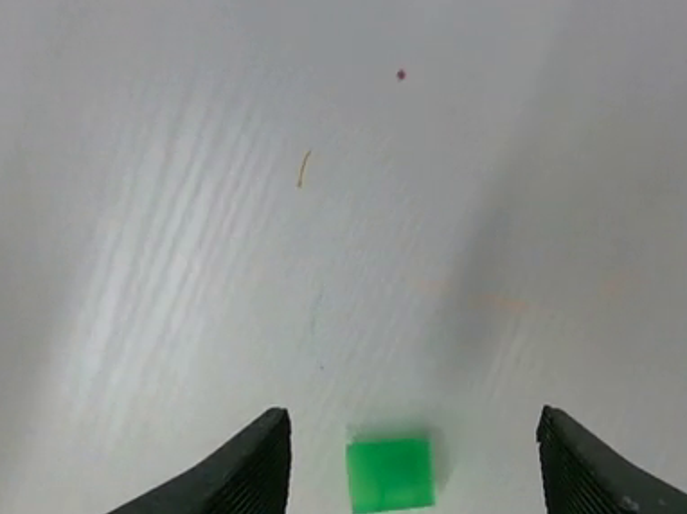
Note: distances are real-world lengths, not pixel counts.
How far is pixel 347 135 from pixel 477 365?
91mm

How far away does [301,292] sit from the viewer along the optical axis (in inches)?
9.75

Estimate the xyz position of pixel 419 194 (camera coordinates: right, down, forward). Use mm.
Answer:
(26, -21, 241)

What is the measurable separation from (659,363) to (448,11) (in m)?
0.142

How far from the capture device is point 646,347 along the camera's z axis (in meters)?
0.240

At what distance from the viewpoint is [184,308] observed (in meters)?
0.251

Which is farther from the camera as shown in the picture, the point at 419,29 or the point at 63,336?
the point at 63,336

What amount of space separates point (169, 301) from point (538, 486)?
149mm

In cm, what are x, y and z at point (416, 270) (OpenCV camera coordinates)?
(2.6, 0.5, 24.3)

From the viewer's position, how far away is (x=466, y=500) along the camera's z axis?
25.2cm

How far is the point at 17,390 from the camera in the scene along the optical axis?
0.260 metres

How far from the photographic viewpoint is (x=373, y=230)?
0.798 ft

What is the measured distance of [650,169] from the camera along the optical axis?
233 millimetres

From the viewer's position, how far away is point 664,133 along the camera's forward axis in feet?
0.759

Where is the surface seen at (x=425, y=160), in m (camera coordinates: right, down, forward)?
(0.028, -0.032, 0.239)

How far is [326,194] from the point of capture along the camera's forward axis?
0.243m

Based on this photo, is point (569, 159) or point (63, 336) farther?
point (63, 336)

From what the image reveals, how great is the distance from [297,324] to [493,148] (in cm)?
9.0

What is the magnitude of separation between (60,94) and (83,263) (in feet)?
0.183

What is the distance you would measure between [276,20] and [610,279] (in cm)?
14.2
